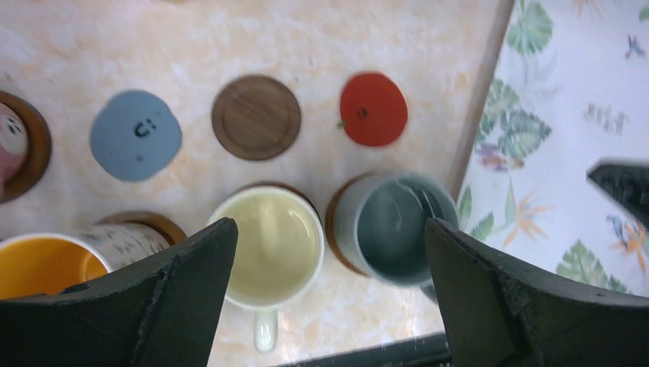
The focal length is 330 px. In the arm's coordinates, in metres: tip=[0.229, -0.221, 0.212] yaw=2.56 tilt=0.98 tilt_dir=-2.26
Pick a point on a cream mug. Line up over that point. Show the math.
Cream mug: pixel (280, 242)
Spot straight below the gripper: (307, 222)
Offset right in the picture ≈ -0.020 m
Offset up in the picture ≈ -0.017 m
Picture right, in the arm's axes = (cos(yaw), sin(yaw)) = (cos(2.56), sin(2.56)) = (-0.836, 0.549)
Picture up, in the arm's axes = (-sin(yaw), cos(yaw)) = (-0.549, -0.836)
Move = offset right × picture right + offset up × picture up = -0.020 × (-0.836, 0.549) + (-0.017) × (-0.549, -0.836) = (0.026, 0.003) m
Target = tip + move = (0.229, -0.221) + (0.026, 0.003) = (0.255, -0.218) m
Length of the move = √(0.026² + 0.003²) = 0.026 m
Lined up already (within 0.02 m)? 0.026 ≥ 0.02, so no
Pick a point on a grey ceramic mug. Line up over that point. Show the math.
Grey ceramic mug: pixel (386, 206)
Spot straight below the gripper: (307, 222)
Offset right in the picture ≈ 0.086 m
Offset up in the picture ≈ 0.016 m
Picture right, in the arm's axes = (cos(yaw), sin(yaw)) = (cos(2.56), sin(2.56)) = (-0.836, 0.549)
Picture up, in the arm's axes = (-sin(yaw), cos(yaw)) = (-0.549, -0.836)
Move = offset right × picture right + offset up × picture up = 0.086 × (-0.836, 0.549) + 0.016 × (-0.549, -0.836) = (-0.081, 0.034) m
Target = tip + move = (0.229, -0.221) + (-0.081, 0.034) = (0.148, -0.187) m
Length of the move = √((-0.081)² + 0.034²) = 0.088 m
Lined up already (within 0.02 m)? 0.088 ≥ 0.02, so no
